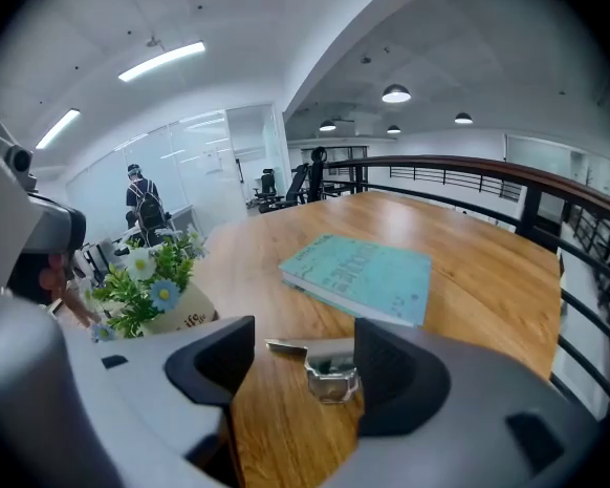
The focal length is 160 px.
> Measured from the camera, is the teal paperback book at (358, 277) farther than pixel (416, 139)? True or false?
false
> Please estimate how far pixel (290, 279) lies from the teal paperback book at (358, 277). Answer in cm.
About 12.4 cm apart.
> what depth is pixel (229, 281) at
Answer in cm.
Pixel (229, 281) sits about 32.3 cm away.
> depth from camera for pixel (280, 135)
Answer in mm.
It's 2625 mm away.
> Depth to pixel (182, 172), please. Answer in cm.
I'd say 238.5 cm.
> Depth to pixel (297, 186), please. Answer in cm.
226.7 cm, roughly.
